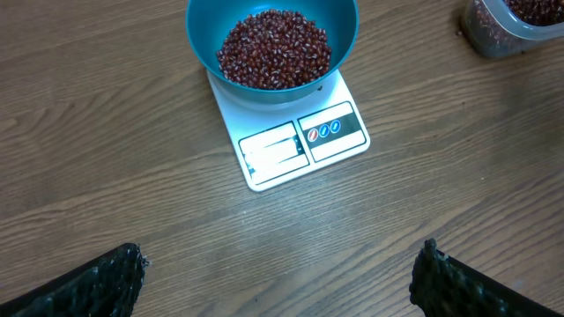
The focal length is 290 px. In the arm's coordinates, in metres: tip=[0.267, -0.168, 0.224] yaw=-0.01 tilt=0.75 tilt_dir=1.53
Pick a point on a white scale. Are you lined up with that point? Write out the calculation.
White scale: at (294, 136)
Spot straight below the gripper: (274, 249)
Gap right in the picture ≈ 0.021 m
Gap up in the picture ≈ 0.124 m
Picture right, in the arm's axes = (cos(yaw), sin(yaw)) = (cos(-0.01), sin(-0.01)) = (1.000, -0.010)
Picture up, in the arm's axes = (-sin(yaw), cos(yaw)) = (0.010, 1.000)
Move = gap right * picture right + gap up * picture up = 0.021 * (1.000, -0.010) + 0.124 * (0.010, 1.000) = (0.022, 0.124) m
Target = tip + move = (0.267, -0.168) + (0.022, 0.124) = (0.289, -0.044) m
Length of the move = sqrt(0.022^2 + 0.124^2) = 0.126 m
Lined up (within 0.02 m)? 0.126 >= 0.02, so no
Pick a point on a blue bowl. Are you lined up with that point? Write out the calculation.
Blue bowl: at (214, 16)
Spot straight below the gripper: (274, 249)
Gap right in the picture ≈ -0.071 m
Gap up in the picture ≈ 0.243 m
Picture right, in the arm's axes = (cos(yaw), sin(yaw)) = (cos(-0.01), sin(-0.01)) = (1.000, -0.010)
Picture up, in the arm's axes = (-sin(yaw), cos(yaw)) = (0.010, 1.000)
Move = gap right * picture right + gap up * picture up = -0.071 * (1.000, -0.010) + 0.243 * (0.010, 1.000) = (-0.069, 0.244) m
Target = tip + move = (0.267, -0.168) + (-0.069, 0.244) = (0.198, 0.076) m
Length of the move = sqrt((-0.069)^2 + 0.244^2) = 0.254 m
Lined up (within 0.02 m)? 0.254 >= 0.02, so no
